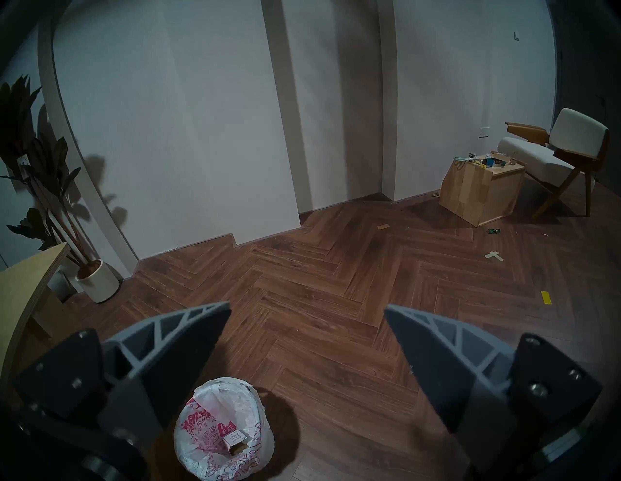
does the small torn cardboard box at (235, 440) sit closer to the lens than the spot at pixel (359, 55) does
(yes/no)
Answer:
yes
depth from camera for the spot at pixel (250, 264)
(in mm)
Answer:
1492 millimetres
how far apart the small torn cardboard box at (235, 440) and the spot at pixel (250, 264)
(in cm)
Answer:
97.7 centimetres
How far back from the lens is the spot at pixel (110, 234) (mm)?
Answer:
1436 millimetres
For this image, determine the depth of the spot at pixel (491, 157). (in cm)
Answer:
137.4 centimetres
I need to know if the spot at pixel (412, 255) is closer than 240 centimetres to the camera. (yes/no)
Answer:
yes
